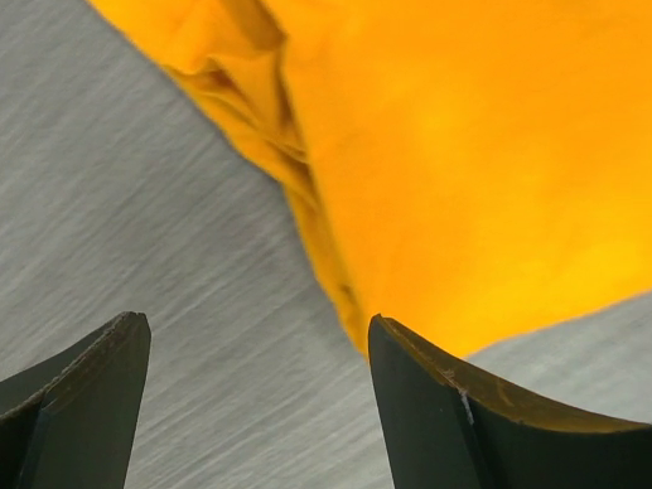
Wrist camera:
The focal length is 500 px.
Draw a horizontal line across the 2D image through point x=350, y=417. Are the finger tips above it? yes
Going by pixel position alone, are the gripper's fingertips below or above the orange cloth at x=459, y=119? below
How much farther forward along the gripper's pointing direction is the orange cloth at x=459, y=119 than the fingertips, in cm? 6.3 cm
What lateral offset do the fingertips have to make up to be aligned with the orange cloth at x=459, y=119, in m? right by 0.069 m
